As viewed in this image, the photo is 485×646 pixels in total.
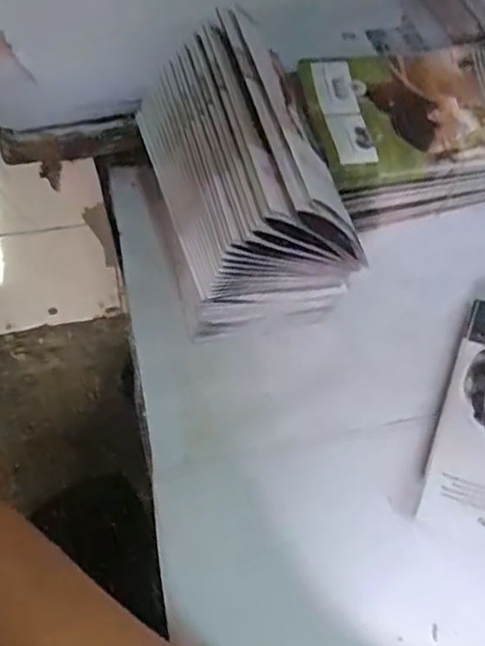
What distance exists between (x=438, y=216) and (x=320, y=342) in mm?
152

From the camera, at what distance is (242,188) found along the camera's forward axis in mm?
390

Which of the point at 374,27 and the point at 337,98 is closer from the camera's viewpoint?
the point at 337,98

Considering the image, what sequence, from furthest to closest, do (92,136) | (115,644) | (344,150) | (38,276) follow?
(38,276) > (92,136) > (344,150) > (115,644)

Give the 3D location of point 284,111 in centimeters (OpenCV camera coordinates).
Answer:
(2.5, -12.4, 40.2)

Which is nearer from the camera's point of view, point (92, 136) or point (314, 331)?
point (314, 331)

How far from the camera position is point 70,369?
1.539 m

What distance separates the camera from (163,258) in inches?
21.63

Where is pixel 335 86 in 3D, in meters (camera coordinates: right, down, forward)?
(0.069, -0.174, 0.506)

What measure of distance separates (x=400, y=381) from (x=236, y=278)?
0.133 metres

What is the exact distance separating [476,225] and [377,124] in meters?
0.114

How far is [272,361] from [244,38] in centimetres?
20.7

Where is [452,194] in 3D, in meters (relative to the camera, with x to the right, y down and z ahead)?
(0.164, -0.099, 0.527)

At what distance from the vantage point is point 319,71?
20.26 inches

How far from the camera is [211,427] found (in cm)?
44.2

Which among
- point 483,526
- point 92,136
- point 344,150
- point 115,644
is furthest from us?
point 92,136

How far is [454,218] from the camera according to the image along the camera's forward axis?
536 millimetres

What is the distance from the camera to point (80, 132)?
0.564 metres

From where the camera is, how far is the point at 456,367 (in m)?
0.444

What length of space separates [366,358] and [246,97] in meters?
0.188

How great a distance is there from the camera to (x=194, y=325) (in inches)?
19.25

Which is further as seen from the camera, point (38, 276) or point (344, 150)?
point (38, 276)

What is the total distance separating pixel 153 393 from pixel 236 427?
0.201ft
